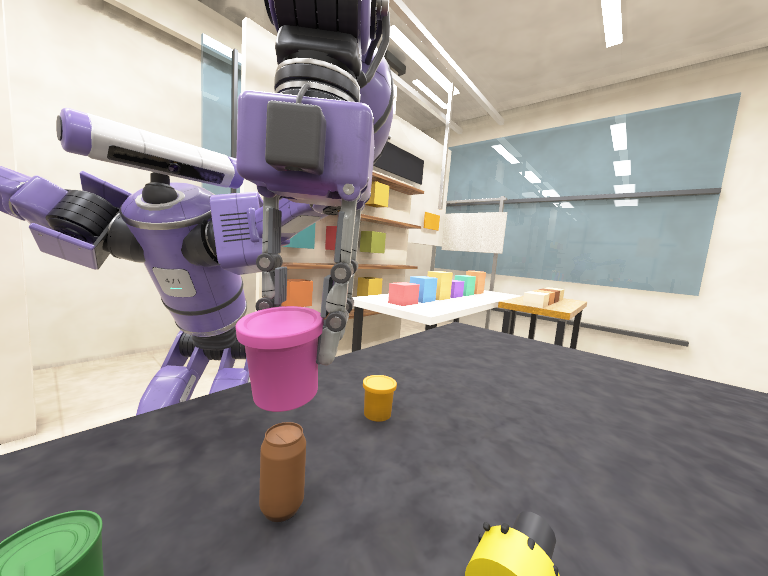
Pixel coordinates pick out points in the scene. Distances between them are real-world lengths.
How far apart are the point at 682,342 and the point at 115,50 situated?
19.727ft

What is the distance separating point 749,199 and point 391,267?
3.568 metres

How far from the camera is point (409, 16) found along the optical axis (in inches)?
74.16

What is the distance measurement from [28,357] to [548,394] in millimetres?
2402

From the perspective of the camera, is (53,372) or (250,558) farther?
(53,372)

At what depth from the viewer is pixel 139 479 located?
0.387 m

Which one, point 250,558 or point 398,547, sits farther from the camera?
point 398,547

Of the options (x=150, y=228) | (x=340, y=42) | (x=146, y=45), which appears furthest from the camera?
(x=146, y=45)

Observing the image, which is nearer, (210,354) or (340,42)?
(340,42)

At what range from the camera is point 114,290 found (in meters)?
2.577

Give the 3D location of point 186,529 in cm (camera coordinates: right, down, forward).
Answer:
(-22.0, 26.9, 32.6)

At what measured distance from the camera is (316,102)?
0.621 feet

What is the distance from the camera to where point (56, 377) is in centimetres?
220.4

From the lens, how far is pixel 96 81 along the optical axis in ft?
7.631

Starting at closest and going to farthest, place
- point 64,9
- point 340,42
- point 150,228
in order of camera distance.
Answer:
point 340,42 < point 150,228 < point 64,9

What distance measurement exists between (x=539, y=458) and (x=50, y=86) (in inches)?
143.49

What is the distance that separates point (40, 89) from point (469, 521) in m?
3.583

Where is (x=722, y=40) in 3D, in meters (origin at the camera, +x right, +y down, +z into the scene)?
(3.157, -2.308, 2.729)

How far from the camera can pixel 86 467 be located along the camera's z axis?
15.77 inches

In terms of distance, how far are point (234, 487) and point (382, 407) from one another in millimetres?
259

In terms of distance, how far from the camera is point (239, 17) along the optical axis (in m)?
2.888

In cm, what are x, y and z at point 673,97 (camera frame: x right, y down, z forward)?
(313.7, -206.4, 317.1)

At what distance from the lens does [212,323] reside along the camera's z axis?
2.986ft
